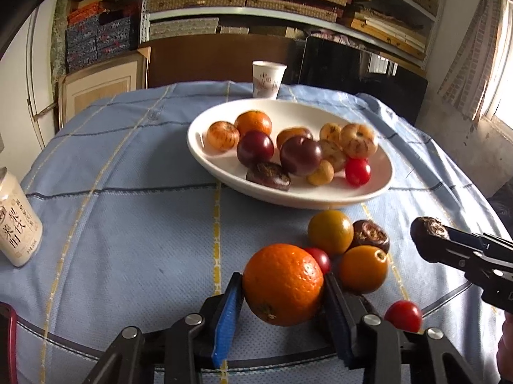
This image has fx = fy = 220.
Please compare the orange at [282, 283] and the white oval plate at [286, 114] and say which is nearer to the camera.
the orange
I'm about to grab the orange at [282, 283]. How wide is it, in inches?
about 1.6 inches
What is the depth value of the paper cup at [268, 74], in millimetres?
about 372 millimetres
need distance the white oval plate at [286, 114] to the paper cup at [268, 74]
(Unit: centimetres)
about 13.5 centimetres
